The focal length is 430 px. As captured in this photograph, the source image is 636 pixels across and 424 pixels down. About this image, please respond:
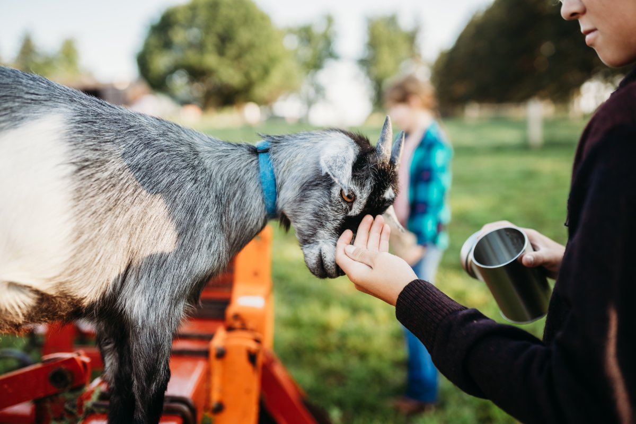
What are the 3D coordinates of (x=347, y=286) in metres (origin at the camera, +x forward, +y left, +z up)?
(5.15, -0.35, -0.89)

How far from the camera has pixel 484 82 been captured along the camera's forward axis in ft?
77.4

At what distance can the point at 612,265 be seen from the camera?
86 centimetres

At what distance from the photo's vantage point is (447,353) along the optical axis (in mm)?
1084

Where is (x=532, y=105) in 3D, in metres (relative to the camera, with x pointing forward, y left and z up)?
(19.12, -9.43, 4.70)

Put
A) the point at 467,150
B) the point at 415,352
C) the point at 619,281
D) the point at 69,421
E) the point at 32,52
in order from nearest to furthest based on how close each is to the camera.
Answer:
the point at 619,281
the point at 69,421
the point at 415,352
the point at 467,150
the point at 32,52

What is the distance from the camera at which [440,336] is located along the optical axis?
1111 mm

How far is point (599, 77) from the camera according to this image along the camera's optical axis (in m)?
16.9

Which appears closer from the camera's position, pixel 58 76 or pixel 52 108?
pixel 52 108

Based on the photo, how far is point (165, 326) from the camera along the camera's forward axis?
1566mm

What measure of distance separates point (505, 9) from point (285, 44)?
34.4 m

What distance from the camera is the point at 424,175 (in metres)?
3.24

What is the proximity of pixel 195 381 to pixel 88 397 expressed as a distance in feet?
1.53

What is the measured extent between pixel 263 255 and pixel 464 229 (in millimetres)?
5400

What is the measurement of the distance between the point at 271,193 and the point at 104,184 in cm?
66

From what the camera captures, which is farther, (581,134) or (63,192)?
(63,192)

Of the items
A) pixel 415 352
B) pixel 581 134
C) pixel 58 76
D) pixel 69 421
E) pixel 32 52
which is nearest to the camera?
pixel 581 134

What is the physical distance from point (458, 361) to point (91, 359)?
85.1 inches

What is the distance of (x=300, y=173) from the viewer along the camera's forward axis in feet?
6.22

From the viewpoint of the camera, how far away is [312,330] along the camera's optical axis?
4.21 meters

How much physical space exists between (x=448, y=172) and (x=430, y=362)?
1.44 metres

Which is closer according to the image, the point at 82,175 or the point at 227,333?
the point at 82,175

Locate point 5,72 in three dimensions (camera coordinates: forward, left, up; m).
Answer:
(1.57, 1.13, 0.50)
